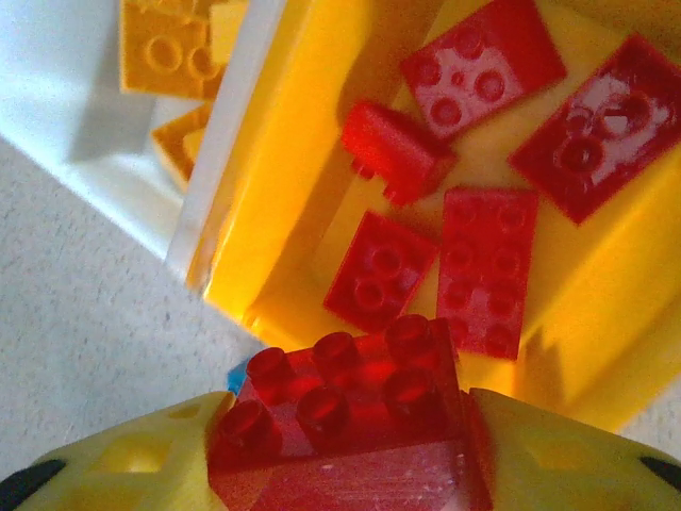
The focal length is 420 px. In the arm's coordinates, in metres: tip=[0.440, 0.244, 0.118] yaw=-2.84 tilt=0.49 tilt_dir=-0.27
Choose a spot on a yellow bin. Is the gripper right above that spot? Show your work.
Yellow bin: pixel (601, 332)
Spot straight below the gripper: (348, 414)
Error right in the picture: about 0.055 m
Error up in the picture: about 0.008 m
Picture right, in the arm's axes = (cos(yaw), sin(yaw)) = (cos(-2.84), sin(-2.84)) = (-0.955, -0.297)
Picture up, in the arm's axes = (-sin(yaw), cos(yaw)) = (0.297, -0.955)
Move = error right * picture right + error up * picture up = 0.055 * (-0.955, -0.297) + 0.008 * (0.297, -0.955) = (-0.050, -0.024) m
Target = tip + move = (0.440, 0.244) + (-0.050, -0.024) = (0.390, 0.220) m
Distance to move = sqrt((-0.050)^2 + (-0.024)^2) = 0.055 m
Lined up (within 0.02 m)? 0.055 >= 0.02, so no
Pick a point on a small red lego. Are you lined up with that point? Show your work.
Small red lego: pixel (497, 58)
Spot straight below the gripper: (348, 414)
Error right in the picture: about 0.021 m
Error up in the picture: about 0.090 m
Picture right, in the arm's axes = (cos(yaw), sin(yaw)) = (cos(-2.84), sin(-2.84)) = (-0.955, -0.297)
Picture up, in the arm's axes = (-sin(yaw), cos(yaw)) = (0.297, -0.955)
Move = error right * picture right + error up * picture up = 0.021 * (-0.955, -0.297) + 0.090 * (0.297, -0.955) = (0.007, -0.092) m
Target = tip + move = (0.440, 0.244) + (0.007, -0.092) = (0.447, 0.152) m
Distance to move = sqrt(0.007^2 + (-0.092)^2) = 0.092 m
Lined up (within 0.02 m)? 0.092 >= 0.02, so no
